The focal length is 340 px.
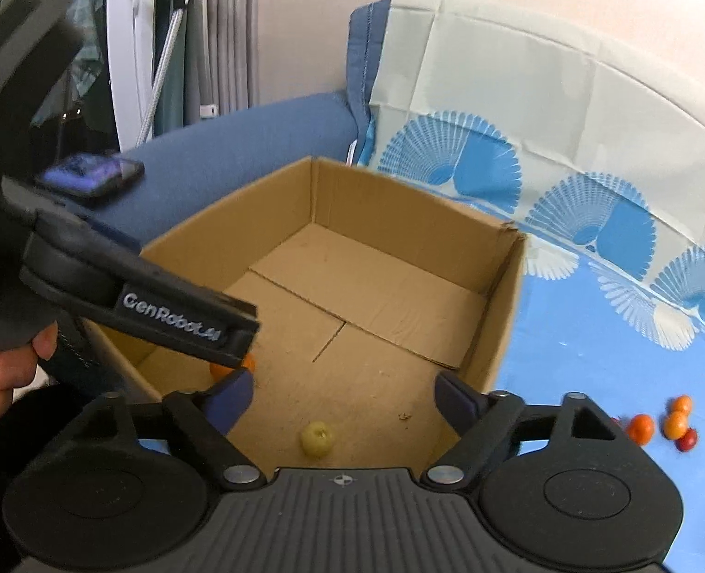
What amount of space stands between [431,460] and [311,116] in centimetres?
53.6

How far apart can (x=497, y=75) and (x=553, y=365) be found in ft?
1.558

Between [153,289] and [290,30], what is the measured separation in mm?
1000

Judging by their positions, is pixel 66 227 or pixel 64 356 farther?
pixel 64 356

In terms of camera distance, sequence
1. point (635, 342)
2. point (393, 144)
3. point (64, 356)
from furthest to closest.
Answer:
point (393, 144) → point (635, 342) → point (64, 356)

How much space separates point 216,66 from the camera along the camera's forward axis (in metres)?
0.719

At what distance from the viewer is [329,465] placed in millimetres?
242

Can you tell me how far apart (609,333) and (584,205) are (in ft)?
0.767

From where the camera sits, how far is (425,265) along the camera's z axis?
425 millimetres

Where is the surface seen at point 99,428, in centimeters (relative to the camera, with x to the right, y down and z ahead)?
(-6.6, 3.7, 6.8)

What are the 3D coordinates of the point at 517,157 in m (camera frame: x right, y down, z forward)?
(0.286, -0.225, 0.525)

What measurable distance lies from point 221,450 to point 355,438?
21.8 cm

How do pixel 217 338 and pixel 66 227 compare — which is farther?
pixel 217 338

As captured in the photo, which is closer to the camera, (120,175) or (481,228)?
(120,175)

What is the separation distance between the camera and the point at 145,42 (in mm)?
688

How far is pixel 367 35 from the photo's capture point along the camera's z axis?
548 mm

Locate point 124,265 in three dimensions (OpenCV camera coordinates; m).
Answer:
(-0.063, -0.006, 0.081)

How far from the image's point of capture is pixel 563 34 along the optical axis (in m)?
0.393

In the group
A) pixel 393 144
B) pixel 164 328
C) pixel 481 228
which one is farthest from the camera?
pixel 393 144

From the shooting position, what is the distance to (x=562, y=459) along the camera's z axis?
0.055 metres

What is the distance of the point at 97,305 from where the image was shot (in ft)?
0.254

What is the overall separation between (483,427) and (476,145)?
23.07 inches

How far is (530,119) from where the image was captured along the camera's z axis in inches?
19.25
